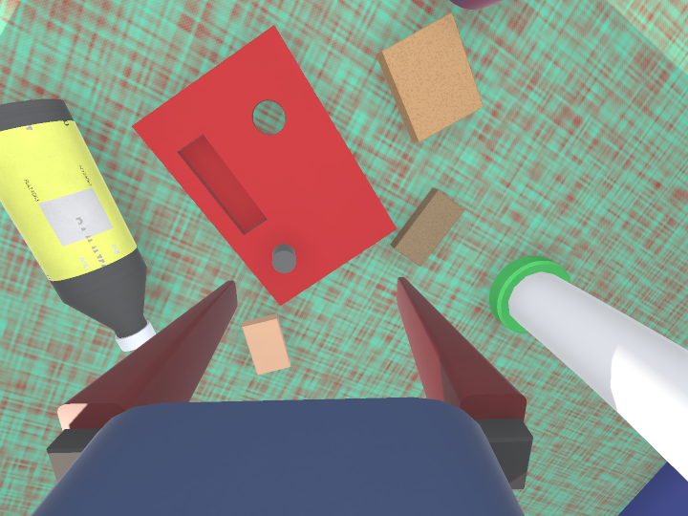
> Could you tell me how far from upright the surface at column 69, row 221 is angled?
around 64°
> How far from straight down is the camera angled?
around 22°
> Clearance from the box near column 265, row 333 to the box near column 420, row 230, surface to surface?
around 13.8 cm
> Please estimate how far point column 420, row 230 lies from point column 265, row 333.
around 18.9 cm
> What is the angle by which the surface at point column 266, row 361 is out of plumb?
around 90°
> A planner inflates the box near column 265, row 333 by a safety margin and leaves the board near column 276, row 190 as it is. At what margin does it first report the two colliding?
around 1.6 cm
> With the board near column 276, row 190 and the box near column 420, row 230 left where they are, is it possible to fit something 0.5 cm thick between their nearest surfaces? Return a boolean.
true
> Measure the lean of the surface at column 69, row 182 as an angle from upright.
around 44°
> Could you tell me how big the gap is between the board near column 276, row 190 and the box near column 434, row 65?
around 5.6 cm
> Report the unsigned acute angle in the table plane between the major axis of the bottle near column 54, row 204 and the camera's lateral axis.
around 75°
